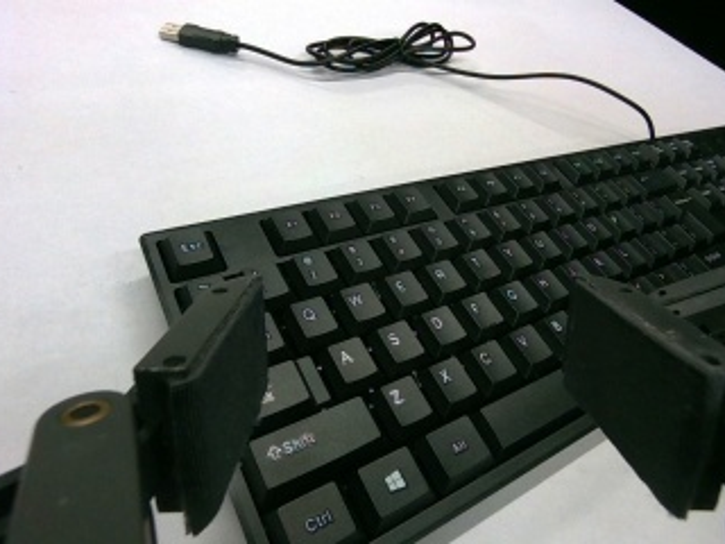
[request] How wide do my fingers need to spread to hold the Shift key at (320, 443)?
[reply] 0.016 m
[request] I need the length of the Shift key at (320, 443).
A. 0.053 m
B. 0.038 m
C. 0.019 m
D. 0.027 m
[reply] B. 0.038 m
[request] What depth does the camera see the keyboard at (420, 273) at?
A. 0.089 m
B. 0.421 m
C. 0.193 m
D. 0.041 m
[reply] C. 0.193 m
